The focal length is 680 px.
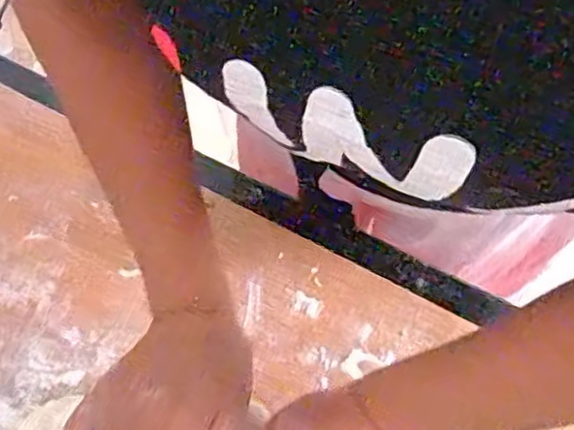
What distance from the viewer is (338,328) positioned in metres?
0.522

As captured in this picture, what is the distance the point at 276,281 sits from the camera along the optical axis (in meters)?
0.534

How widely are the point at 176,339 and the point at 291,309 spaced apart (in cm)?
13.8

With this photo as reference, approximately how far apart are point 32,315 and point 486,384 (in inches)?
13.20

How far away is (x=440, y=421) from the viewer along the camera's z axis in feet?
1.303

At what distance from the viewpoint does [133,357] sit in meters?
0.413

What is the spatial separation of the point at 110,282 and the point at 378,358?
0.215m

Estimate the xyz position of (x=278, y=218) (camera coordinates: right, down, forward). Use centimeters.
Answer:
(-0.8, 0.3, 56.0)

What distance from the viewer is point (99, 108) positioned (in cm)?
39.8

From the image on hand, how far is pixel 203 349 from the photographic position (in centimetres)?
40.7

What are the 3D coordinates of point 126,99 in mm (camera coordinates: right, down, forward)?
(-97, -70, 405)

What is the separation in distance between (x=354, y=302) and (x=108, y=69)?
0.849ft

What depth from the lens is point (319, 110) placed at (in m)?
0.253

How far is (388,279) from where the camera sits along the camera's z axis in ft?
1.787

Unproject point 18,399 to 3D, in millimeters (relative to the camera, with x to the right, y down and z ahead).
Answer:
(-199, 137, 492)

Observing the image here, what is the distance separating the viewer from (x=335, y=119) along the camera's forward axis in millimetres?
254
